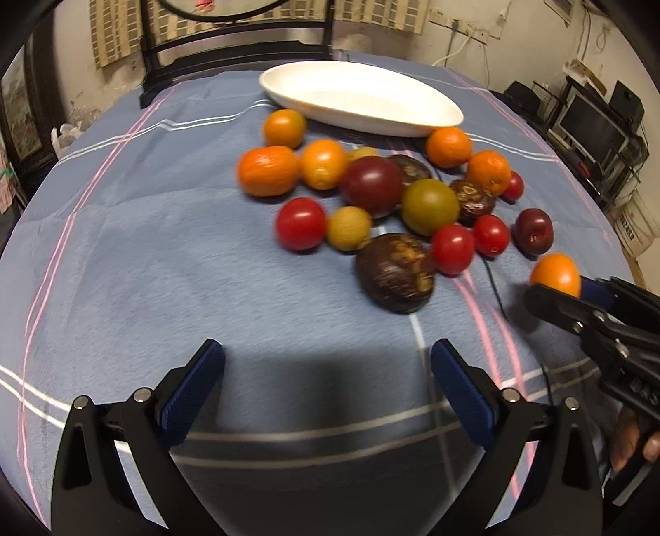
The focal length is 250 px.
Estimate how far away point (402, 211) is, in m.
0.153
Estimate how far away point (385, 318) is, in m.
0.127
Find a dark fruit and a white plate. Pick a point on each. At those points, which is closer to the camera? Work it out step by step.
Dark fruit: at (392, 266), depth ≈ 11.7 cm
White plate: at (372, 99), depth ≈ 27.8 cm
Depths: 11.7 < 27.8
Closer: dark fruit
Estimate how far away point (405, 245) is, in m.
0.127
